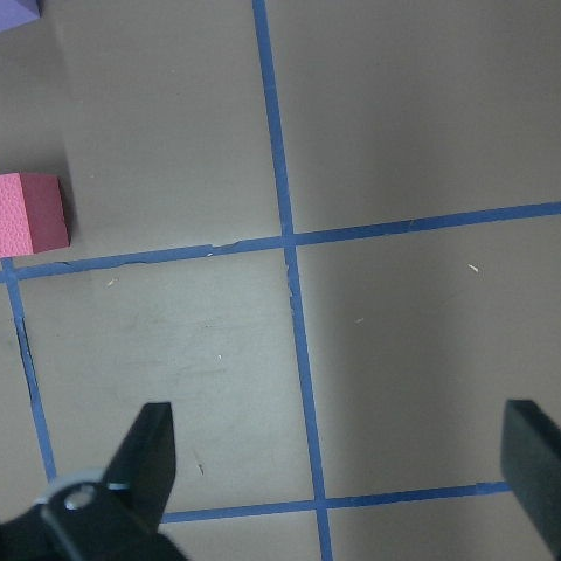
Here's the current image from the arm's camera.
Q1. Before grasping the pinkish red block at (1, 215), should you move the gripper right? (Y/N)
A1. N

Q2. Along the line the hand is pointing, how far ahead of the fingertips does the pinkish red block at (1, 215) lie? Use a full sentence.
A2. The pinkish red block at (1, 215) lies ahead of the gripper tips, along the gripper axis, by 24.0 centimetres.

